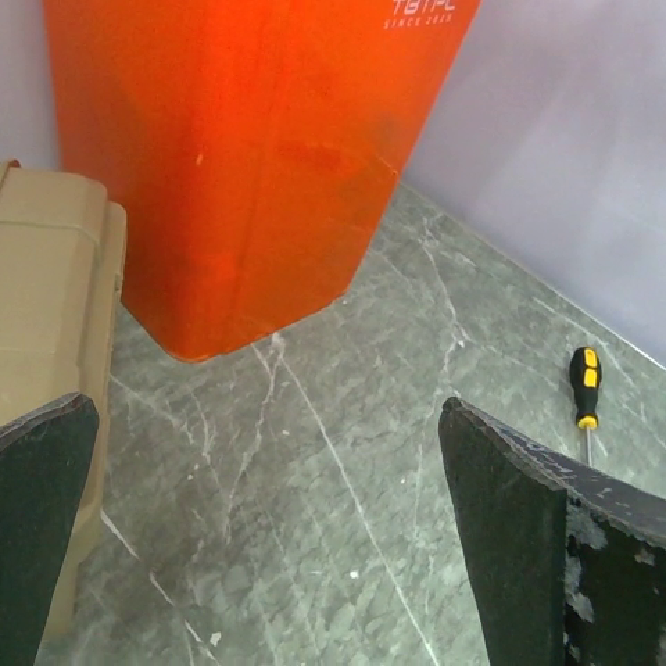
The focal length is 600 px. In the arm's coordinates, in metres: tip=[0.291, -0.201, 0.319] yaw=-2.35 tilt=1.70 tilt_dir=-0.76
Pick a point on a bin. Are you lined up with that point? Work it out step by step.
Bin: pixel (244, 107)
Spot straight below the gripper: below the image
Gap right in the image ≈ -0.016 m
Gap up in the image ≈ 0.267 m
Image right, in the arm's axes = (cos(yaw), sin(yaw)) = (cos(-2.35), sin(-2.35)) = (-0.703, -0.711)
Image up, in the arm's axes = (-sin(yaw), cos(yaw)) = (0.711, -0.703)
Move = gap right × image right + gap up × image up = -0.016 × (-0.703, -0.711) + 0.267 × (0.711, -0.703) = (0.201, -0.176) m
Goal = tip + move = (0.291, -0.201) + (0.201, -0.176) = (0.492, -0.377) m
Length of the move = √(0.201² + (-0.176)²) = 0.267 m
Lined up (within 0.02 m)? 0.267 ≥ 0.02, so no
